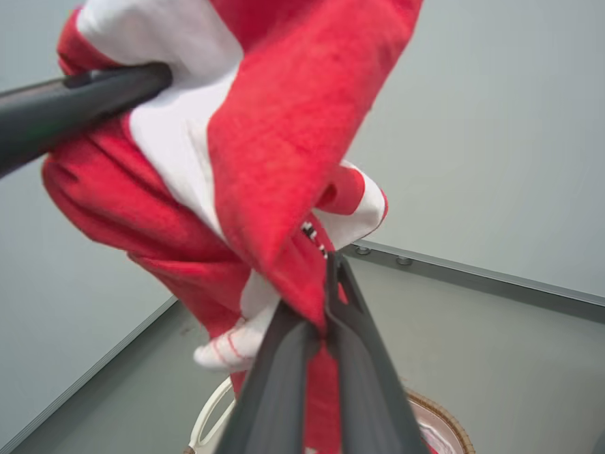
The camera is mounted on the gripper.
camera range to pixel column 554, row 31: 0.408 m.
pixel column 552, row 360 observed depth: 0.557 m.
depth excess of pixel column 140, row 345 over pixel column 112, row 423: 0.135 m.
